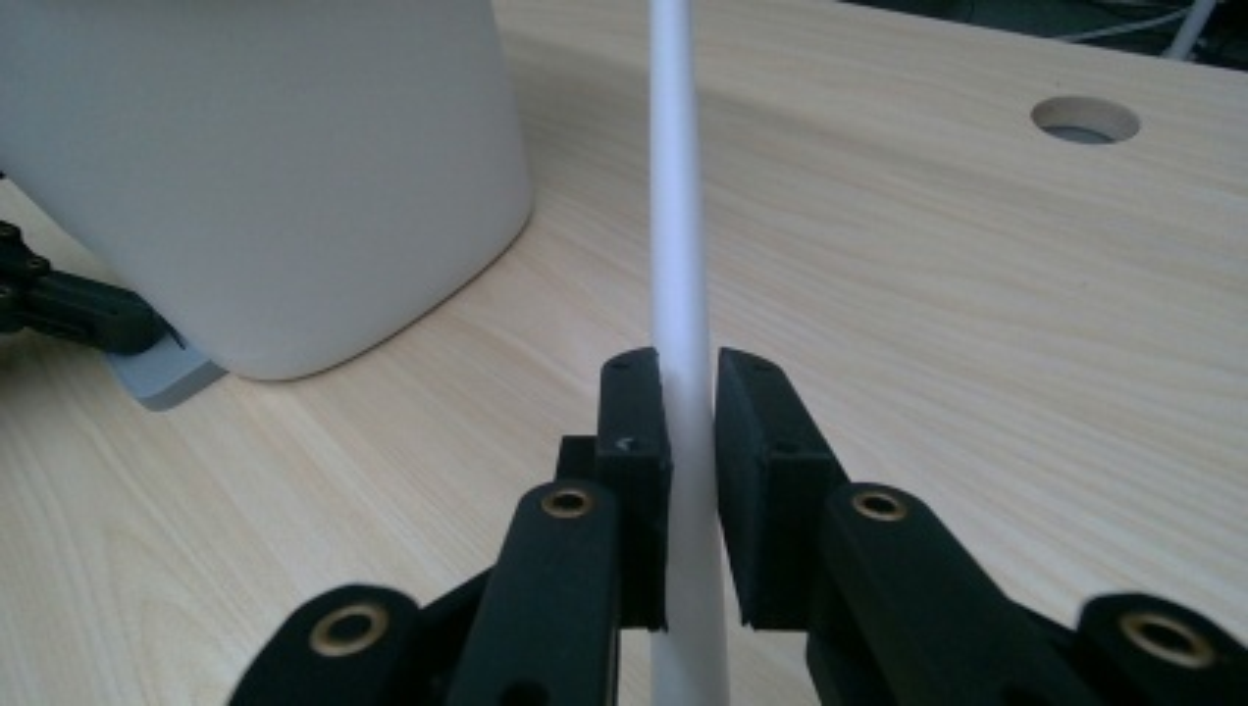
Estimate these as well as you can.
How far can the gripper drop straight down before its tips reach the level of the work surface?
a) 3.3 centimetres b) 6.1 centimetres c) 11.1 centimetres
c
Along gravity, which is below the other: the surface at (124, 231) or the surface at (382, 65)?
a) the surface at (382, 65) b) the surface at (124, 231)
b
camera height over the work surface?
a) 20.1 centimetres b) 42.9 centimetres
a
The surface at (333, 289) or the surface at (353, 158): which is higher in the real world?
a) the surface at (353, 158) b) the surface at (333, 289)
a
